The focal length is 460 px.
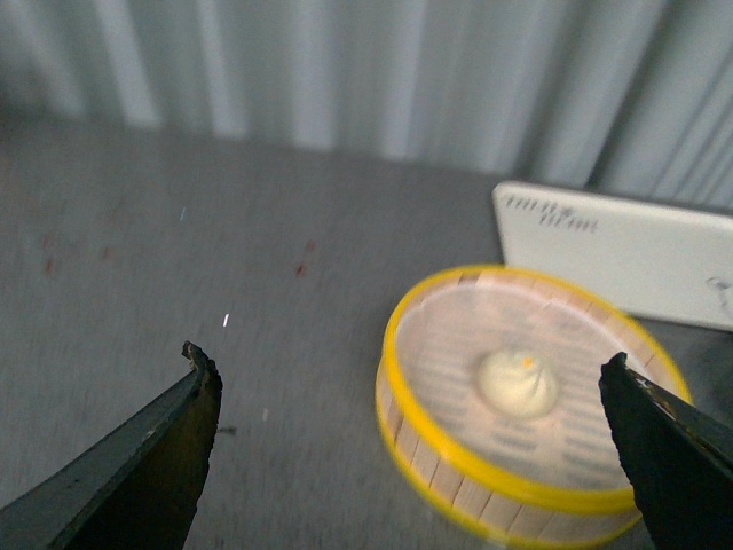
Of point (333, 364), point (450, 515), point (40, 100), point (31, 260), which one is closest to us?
point (450, 515)

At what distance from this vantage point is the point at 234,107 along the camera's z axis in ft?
2.19

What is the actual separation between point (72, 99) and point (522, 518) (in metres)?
0.79

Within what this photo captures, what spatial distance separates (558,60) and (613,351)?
426 mm

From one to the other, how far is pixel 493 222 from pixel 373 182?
0.515 ft

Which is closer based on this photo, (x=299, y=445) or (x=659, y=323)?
(x=299, y=445)

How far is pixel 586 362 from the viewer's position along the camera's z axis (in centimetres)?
36.7

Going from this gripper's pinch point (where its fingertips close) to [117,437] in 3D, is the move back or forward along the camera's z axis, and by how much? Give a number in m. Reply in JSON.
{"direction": "back", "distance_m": 0.029}

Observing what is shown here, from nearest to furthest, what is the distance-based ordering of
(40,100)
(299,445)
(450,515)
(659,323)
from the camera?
(450,515) → (299,445) → (659,323) → (40,100)

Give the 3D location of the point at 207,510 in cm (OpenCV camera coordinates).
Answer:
(-9.3, 13.4, 26.6)

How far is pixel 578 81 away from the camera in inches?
24.36

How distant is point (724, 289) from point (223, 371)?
55.1cm

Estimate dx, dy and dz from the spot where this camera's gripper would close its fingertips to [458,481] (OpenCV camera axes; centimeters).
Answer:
(4.3, 9.6, 15.9)

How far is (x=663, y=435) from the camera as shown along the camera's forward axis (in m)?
0.08

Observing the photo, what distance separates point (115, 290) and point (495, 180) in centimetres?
50.5

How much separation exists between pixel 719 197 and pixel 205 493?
800 millimetres

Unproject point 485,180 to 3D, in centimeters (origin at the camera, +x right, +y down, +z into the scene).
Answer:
(16.9, -14.3, 64.6)

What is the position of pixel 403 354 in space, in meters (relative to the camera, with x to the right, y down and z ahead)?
(0.027, 0.053, 0.331)

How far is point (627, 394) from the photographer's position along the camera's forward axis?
90 mm

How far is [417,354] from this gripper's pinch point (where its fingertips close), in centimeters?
24.7

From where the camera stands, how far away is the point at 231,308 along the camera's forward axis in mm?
383

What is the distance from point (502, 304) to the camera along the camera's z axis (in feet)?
1.30

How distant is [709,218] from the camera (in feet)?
2.15

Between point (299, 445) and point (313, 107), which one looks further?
point (313, 107)

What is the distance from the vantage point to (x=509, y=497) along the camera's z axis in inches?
9.64

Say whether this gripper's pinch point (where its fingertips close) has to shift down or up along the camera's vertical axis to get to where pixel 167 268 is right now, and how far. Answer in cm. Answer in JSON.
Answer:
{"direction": "up", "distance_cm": 3.0}

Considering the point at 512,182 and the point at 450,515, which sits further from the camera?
the point at 512,182
